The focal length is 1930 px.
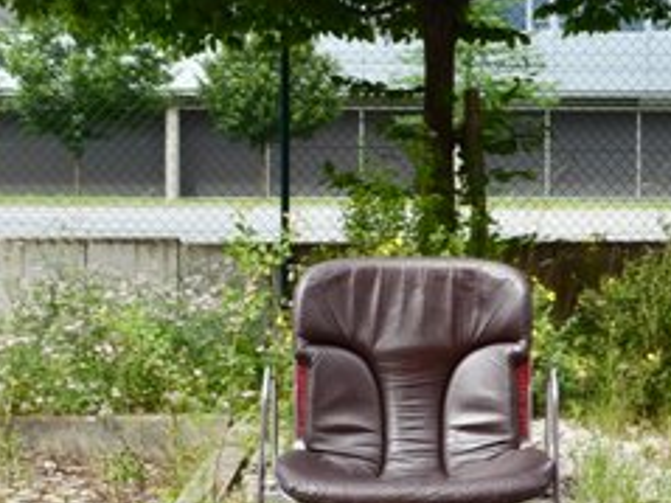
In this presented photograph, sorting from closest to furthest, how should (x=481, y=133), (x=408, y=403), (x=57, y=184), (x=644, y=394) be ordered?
(x=408, y=403) → (x=644, y=394) → (x=481, y=133) → (x=57, y=184)

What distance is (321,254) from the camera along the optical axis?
10.5 m

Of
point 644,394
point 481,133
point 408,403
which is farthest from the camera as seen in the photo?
point 481,133

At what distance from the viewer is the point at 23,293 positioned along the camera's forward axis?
35.6 ft

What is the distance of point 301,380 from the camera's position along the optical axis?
5.49 meters

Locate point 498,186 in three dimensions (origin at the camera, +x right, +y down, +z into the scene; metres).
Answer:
(0.96, -0.38, 11.40)

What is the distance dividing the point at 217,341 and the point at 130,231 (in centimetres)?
292

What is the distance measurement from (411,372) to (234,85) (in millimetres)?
7677

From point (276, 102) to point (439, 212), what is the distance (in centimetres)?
220

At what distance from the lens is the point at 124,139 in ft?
43.6

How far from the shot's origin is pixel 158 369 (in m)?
9.66

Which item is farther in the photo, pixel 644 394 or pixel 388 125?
pixel 388 125

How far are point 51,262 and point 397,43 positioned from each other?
251cm

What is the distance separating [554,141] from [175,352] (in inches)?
126

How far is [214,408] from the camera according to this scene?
946cm

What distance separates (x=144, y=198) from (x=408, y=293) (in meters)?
7.98

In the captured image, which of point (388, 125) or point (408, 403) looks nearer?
point (408, 403)

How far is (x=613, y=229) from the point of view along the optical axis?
12.8 meters

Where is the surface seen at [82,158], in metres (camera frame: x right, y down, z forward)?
(-1.76, -0.65, 13.55)

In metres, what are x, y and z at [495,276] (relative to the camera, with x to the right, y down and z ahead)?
(0.46, 0.07, 5.53)

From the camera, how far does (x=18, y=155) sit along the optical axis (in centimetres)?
1368

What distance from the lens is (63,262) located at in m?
11.1
